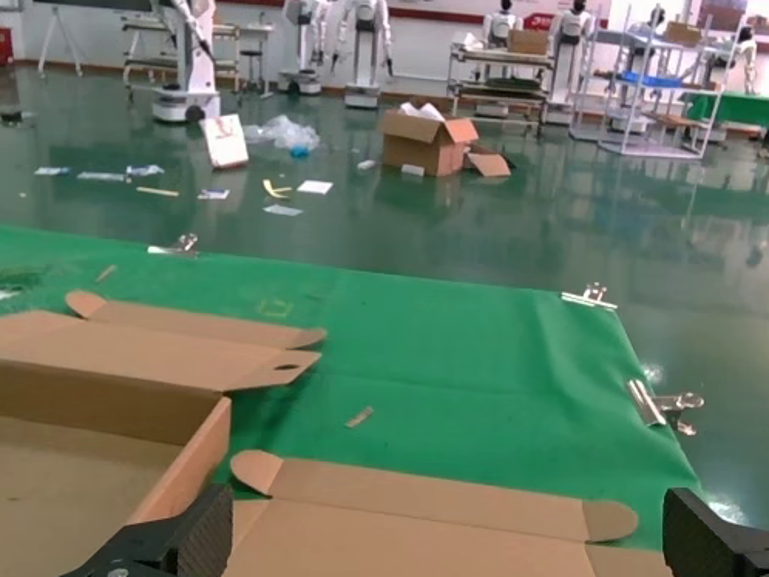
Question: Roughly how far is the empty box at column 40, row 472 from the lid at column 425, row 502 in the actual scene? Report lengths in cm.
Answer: Just about 28.8 cm.

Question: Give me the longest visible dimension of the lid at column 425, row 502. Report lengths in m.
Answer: Somewhere around 0.303 m.

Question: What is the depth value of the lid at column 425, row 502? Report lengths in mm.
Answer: Around 455 mm.

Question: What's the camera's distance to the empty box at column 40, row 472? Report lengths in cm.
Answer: I'd estimate 44.6 cm.

